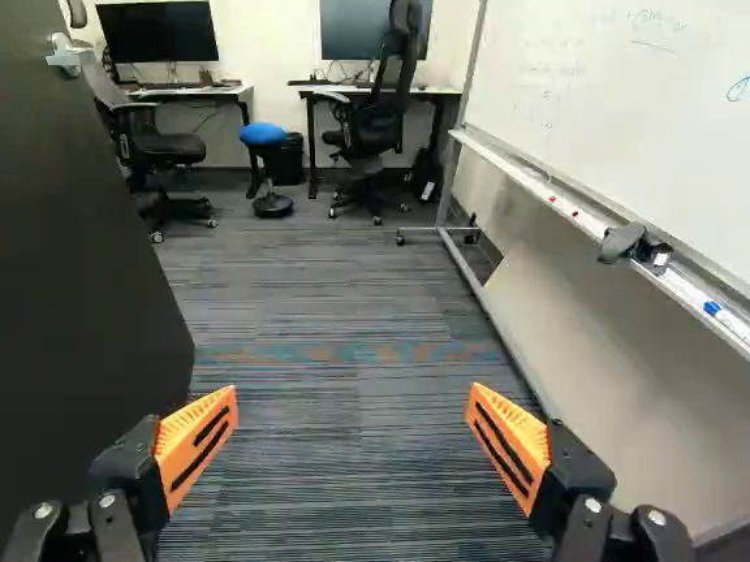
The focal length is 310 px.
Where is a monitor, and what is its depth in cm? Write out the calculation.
Location: (143, 30)
Edge pixels: (105, 33), (214, 31)
Size in pixels = √((214 − 105)² + (33 − 31)²) = 109 px
Physical size ≈ 80.8 cm
Depth = focal length × physical size / size in pixels = 310 × 80.8 / 109 = 229.8 cm
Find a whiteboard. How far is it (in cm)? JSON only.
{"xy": [621, 94], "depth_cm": 73.9}
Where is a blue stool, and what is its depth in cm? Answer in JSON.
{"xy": [262, 137], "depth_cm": 201.7}
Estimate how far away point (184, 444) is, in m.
0.135
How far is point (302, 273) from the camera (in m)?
1.823
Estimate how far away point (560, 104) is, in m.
0.946
